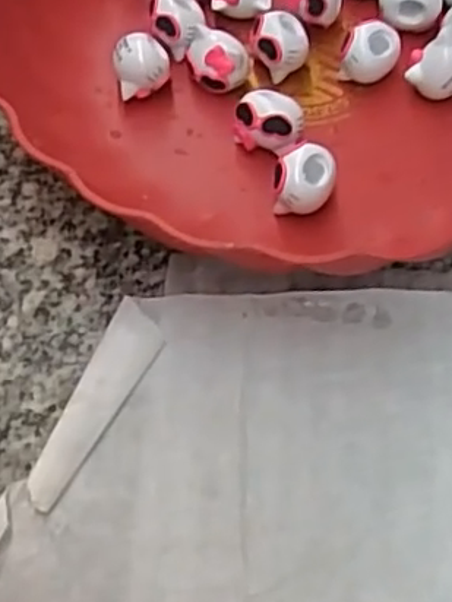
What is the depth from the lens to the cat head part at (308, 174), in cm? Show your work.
Edge pixels: (304, 142), (304, 216)
True size across the view ≈ 2.7 cm
Apparent size = 216 - 142 = 74 px
Focal length ≈ 830 px
Distance from the camera = focal length × true size / apparent size = 830 × 2.7 / 74 = 30.3 cm
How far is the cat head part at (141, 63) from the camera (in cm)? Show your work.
Edge pixels: (140, 31), (140, 100)
True size across the view ≈ 2.7 cm
Apparent size = 100 - 31 = 69 px
Distance from the camera = focal length × true size / apparent size = 830 × 2.7 / 69 = 32.5 cm
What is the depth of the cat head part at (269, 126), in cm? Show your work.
Edge pixels: (234, 122), (304, 122)
True size across the view ≈ 2.6 cm
Apparent size = 304 - 234 = 70 px
Distance from the camera = focal length × true size / apparent size = 830 × 2.6 / 70 = 30.8 cm
